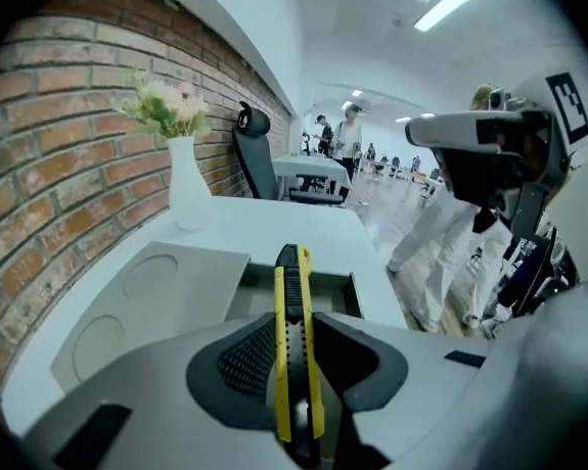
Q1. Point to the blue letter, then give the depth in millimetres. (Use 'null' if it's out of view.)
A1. null

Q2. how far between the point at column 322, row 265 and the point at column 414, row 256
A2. 1909 mm.

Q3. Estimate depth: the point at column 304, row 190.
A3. 1172 mm.

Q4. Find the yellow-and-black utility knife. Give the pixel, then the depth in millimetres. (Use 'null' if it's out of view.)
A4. column 292, row 317, 102 mm

